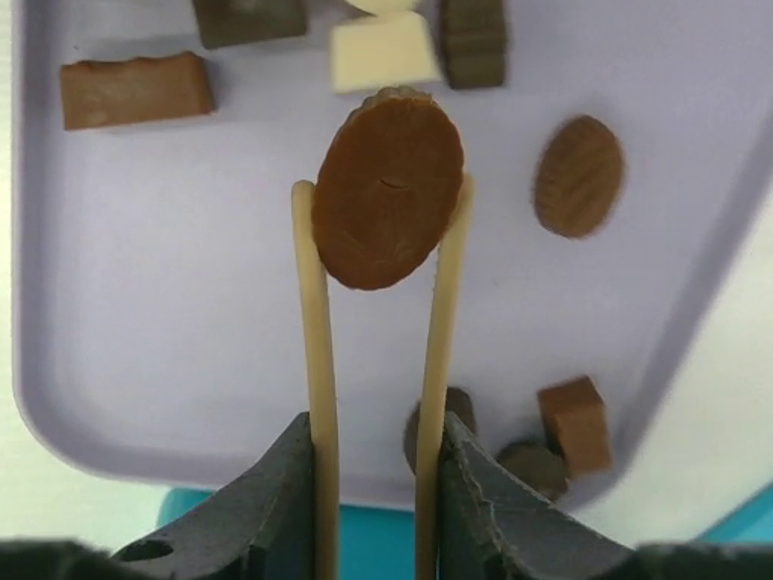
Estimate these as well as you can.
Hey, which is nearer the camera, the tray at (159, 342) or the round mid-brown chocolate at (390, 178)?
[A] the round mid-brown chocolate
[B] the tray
[A]
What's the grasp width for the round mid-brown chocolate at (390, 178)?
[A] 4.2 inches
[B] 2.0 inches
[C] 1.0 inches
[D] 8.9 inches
[C]
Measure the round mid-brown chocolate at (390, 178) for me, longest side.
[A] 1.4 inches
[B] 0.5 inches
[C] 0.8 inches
[A]
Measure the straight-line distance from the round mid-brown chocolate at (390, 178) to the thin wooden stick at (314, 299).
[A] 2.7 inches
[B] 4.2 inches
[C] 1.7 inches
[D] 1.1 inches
[D]
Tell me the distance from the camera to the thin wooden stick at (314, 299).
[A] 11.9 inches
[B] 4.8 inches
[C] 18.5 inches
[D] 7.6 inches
[B]
